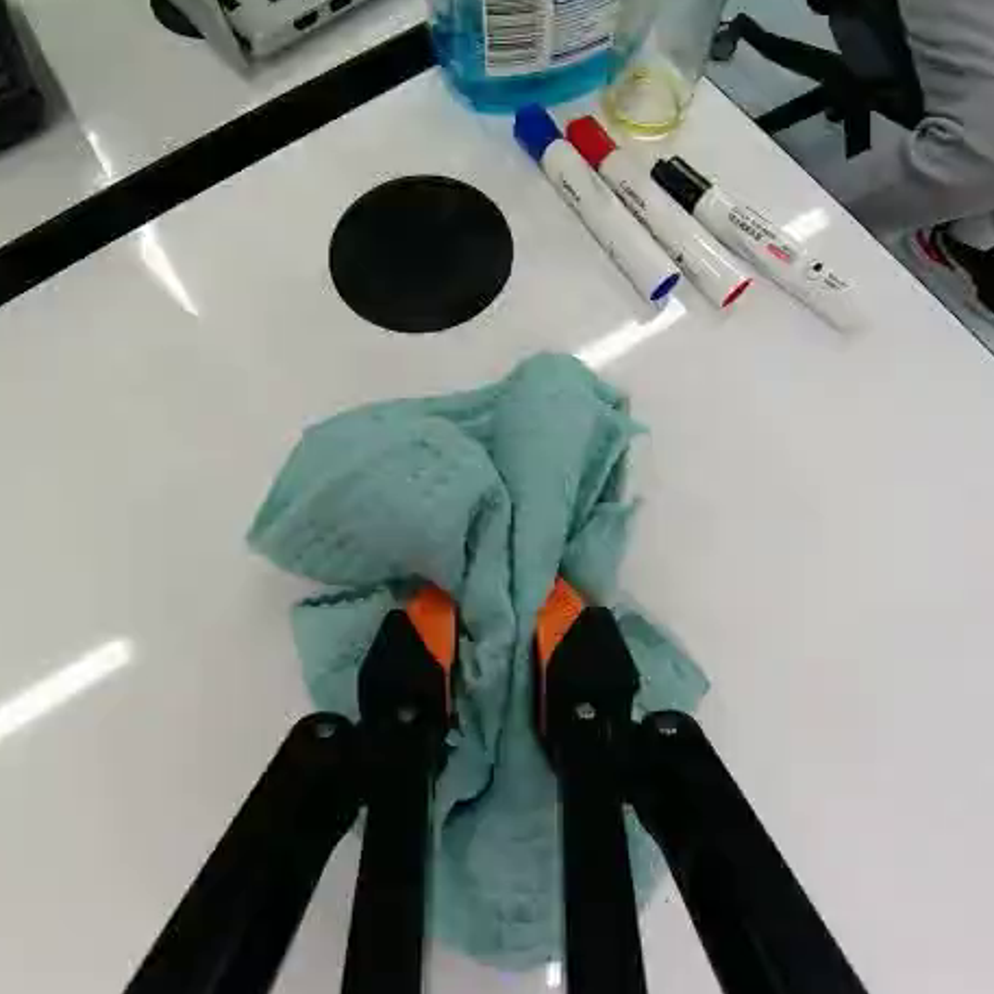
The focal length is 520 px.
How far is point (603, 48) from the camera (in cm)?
25.1
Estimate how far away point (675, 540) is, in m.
0.22
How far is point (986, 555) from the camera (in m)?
0.22
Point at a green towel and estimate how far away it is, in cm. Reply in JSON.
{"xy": [483, 490], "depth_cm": 13.0}
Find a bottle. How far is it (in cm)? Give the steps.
Location: (523, 29)
Opposite edges: (433, 36), (610, 36)
Apparent size = 610 − 433 = 177 px
True size ≈ 8.5 cm
Distance = focal length × true size / apparent size = 520 × 8.5 / 177 = 25.0 cm
